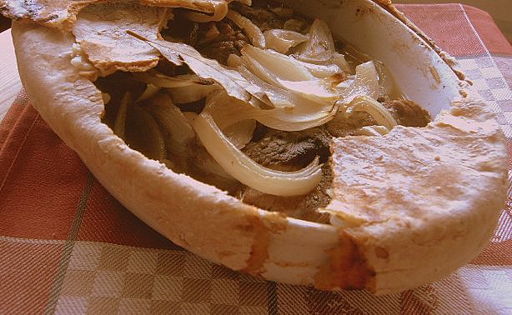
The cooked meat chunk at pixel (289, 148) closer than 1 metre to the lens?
Yes

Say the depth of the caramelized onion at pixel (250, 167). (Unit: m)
Around 0.45 metres

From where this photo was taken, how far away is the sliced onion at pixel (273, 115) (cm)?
Around 49 centimetres

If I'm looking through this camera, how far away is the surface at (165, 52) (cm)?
Around 48 centimetres

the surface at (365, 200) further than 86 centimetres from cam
No

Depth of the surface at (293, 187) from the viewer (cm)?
Around 45 centimetres

